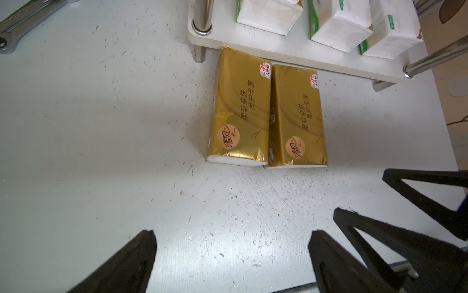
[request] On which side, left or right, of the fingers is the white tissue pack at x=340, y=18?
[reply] right
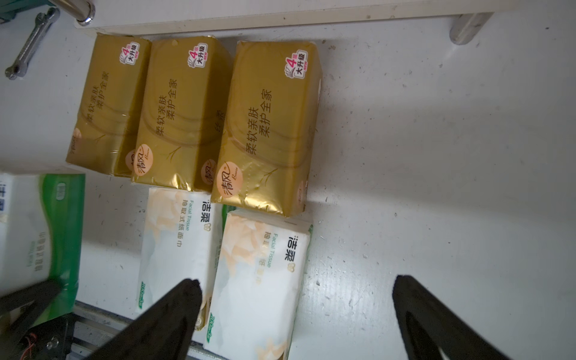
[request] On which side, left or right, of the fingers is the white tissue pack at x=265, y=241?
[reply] left
